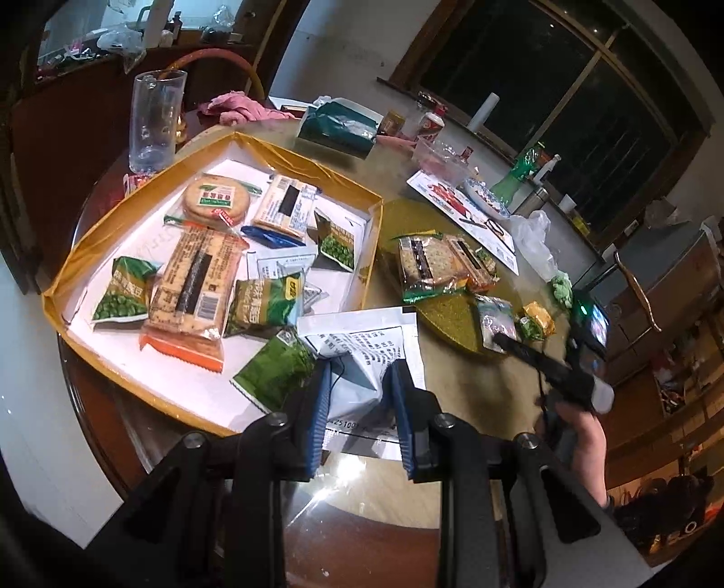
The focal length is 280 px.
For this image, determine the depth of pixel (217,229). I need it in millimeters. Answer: About 224 mm
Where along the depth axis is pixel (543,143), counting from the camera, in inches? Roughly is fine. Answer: About 47 in
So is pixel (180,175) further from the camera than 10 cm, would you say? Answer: Yes
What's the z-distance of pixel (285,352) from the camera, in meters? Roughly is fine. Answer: About 0.18 m
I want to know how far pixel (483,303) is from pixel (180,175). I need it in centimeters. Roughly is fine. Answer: About 41 cm
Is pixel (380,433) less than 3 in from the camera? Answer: No
